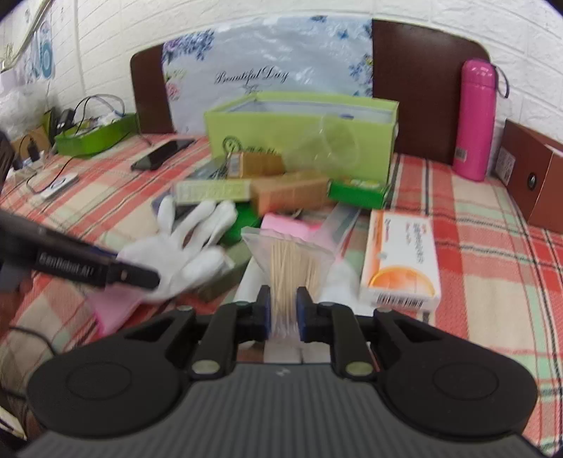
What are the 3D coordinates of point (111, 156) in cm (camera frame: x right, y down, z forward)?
(-42.0, -17.8, 52.2)

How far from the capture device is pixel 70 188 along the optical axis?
407 millimetres

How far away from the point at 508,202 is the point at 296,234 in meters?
0.328

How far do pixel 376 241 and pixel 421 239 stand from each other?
4.7cm

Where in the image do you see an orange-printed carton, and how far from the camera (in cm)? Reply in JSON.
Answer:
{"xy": [401, 261], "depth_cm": 20.4}

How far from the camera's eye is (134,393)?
41 mm

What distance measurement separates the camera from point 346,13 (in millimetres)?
334

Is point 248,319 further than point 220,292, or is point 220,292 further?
point 220,292

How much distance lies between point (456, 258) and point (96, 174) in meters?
0.629

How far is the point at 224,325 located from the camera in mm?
79

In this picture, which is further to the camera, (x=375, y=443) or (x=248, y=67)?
(x=248, y=67)

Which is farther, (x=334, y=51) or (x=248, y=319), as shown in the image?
(x=334, y=51)

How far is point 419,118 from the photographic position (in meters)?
0.378

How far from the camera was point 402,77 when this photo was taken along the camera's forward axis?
35.2cm

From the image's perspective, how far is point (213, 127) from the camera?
369 millimetres

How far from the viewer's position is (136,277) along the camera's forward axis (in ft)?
0.527

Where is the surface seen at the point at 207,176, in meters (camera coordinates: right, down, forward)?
(-0.101, -0.070, 0.331)

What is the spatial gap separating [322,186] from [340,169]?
69 millimetres
